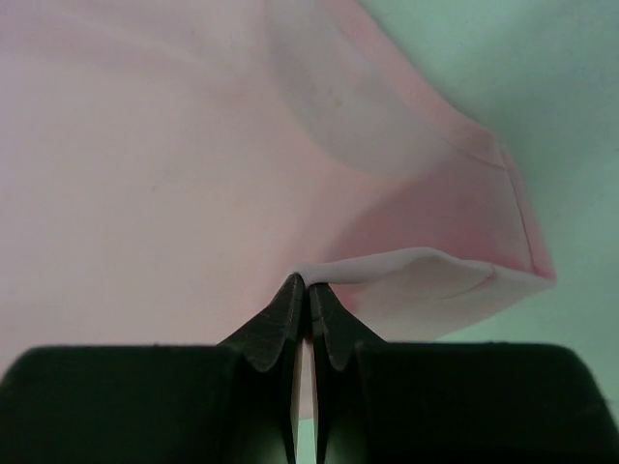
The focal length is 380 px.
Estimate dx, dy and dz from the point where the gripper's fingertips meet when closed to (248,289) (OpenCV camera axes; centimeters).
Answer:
(-3.5, 1.9, 9.5)

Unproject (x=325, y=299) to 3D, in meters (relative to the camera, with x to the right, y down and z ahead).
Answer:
(0.005, 0.020, 0.114)

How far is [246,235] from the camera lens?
9.31 inches

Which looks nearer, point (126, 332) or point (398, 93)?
point (398, 93)

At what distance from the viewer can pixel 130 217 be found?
25.2cm

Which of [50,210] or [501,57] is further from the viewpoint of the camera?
[50,210]

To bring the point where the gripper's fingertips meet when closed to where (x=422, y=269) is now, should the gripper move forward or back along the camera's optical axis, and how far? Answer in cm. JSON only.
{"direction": "forward", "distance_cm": 2.9}

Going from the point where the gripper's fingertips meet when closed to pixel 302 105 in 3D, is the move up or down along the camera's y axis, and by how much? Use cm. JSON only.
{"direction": "up", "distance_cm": 8.8}

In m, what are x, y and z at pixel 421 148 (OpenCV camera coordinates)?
(0.061, -0.044, 0.203)

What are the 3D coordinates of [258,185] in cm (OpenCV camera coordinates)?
(-2.9, -2.7, 22.7)

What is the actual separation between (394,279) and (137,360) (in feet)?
0.51

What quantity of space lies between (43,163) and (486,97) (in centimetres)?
28.0

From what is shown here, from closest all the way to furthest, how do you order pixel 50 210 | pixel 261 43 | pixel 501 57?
pixel 501 57
pixel 261 43
pixel 50 210

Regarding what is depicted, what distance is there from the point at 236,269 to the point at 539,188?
0.585ft

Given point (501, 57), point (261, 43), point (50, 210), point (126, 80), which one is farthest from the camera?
point (50, 210)

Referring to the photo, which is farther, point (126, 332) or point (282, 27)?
point (126, 332)

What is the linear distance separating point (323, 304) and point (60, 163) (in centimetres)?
23.5

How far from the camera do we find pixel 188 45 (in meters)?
0.22

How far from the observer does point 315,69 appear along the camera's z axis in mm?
206

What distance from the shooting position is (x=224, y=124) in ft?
0.73

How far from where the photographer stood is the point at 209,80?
0.22m

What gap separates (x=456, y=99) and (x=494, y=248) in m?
0.08

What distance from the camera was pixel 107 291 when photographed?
0.27 m

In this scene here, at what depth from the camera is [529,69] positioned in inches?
7.26

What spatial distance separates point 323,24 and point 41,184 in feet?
0.71

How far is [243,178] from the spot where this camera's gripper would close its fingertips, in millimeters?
100

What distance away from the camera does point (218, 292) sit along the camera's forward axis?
0.819 feet
